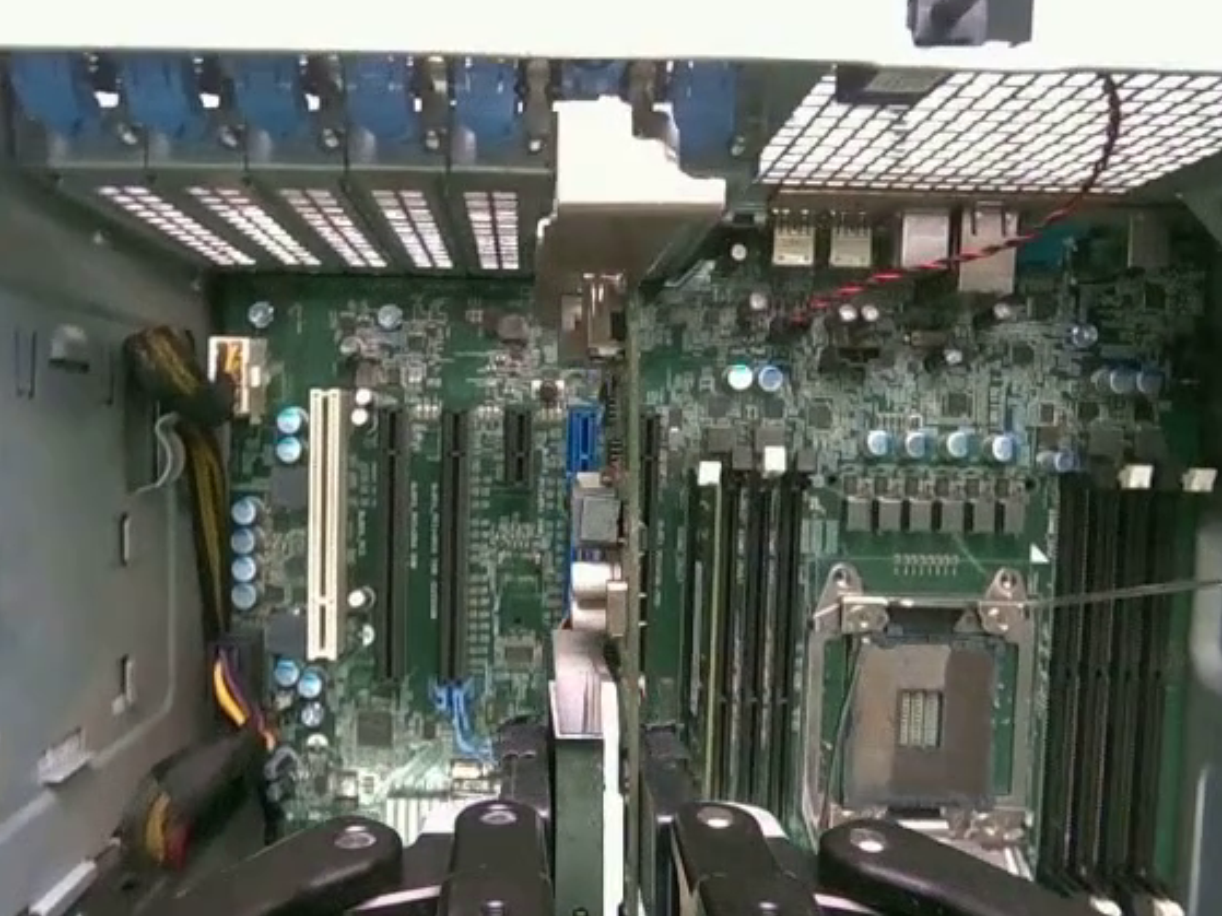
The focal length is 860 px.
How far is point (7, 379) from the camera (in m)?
0.175
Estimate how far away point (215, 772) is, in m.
0.226
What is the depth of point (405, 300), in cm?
28.1
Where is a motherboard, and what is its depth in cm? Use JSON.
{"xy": [901, 479], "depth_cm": 28.4}
